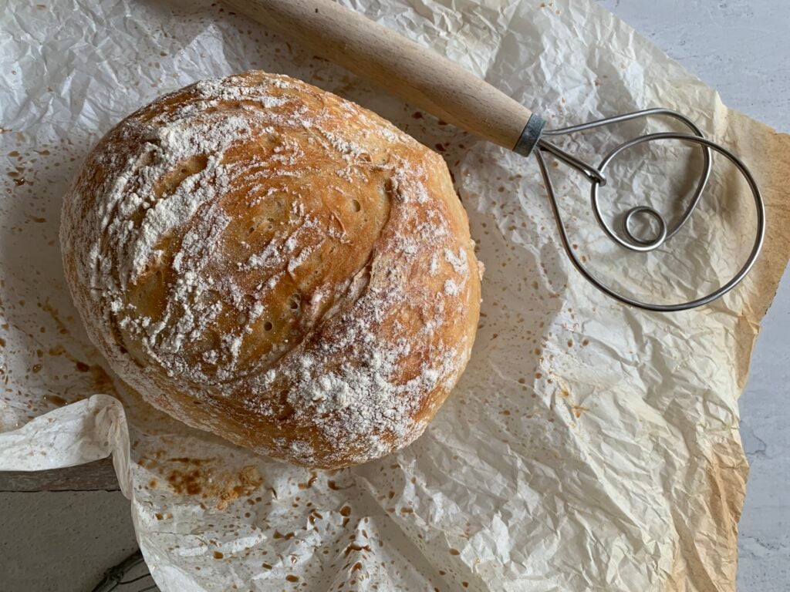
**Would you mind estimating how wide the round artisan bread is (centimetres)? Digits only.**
17.9

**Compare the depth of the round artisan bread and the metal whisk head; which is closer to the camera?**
round artisan bread

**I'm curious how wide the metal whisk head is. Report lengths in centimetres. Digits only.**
9.2

